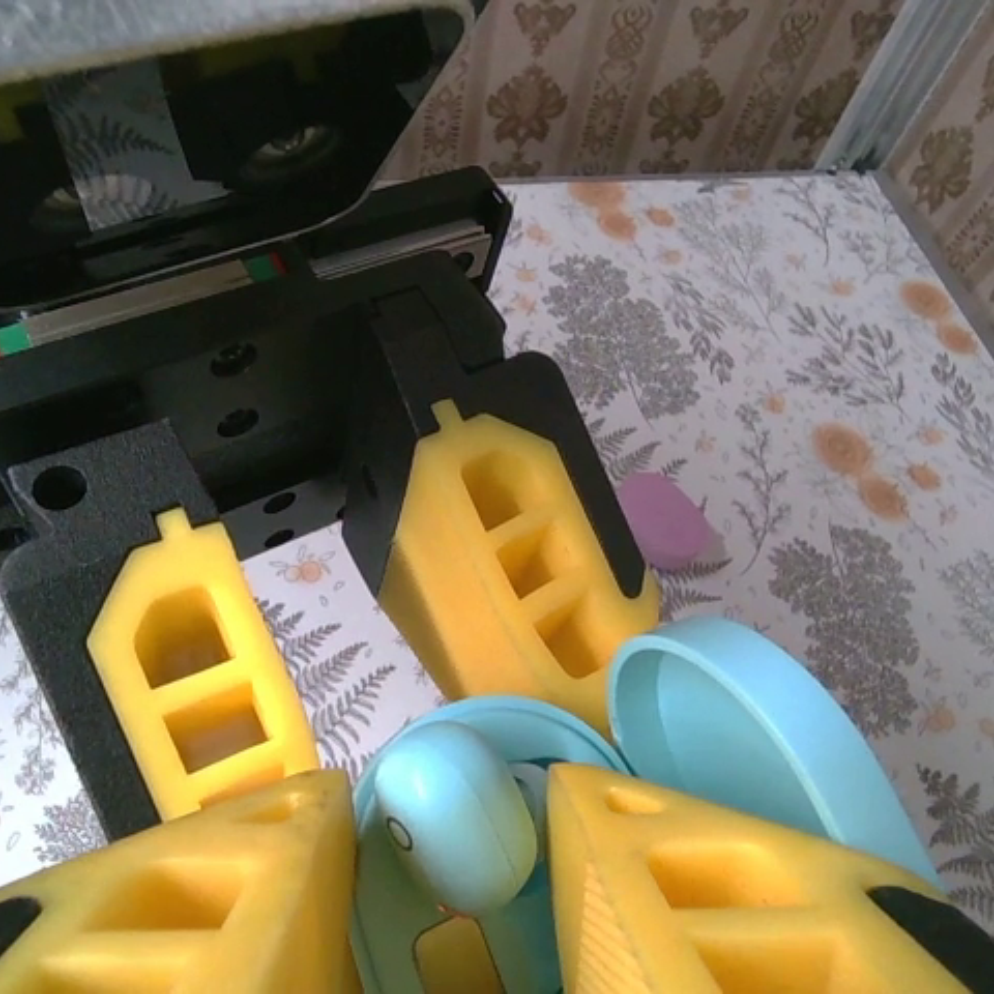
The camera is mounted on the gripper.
Prompt: If a laser pointer held at the earbud near (460,827) put its dot on the small purple disc near (671,529), in which direction across the image was it shining, right or left?
Response: right

Prompt: Scanning this photo from top to bottom, which of the small purple disc near (671,529) or the earbud near (460,827) do you reach last?
Response: the earbud

Prompt: If this photo were mirrored by mistake, on which side of the earbud near (460,827) would the small purple disc near (671,529) appear, left or right?
Response: left

Prompt: Suppose a depth sensor read the small purple disc near (671,529) as exactly as far away as the earbud near (460,827), and the reading for the earbud near (460,827) was accurate. Was the reading for the small purple disc near (671,529) too high or too low?
Response: too low

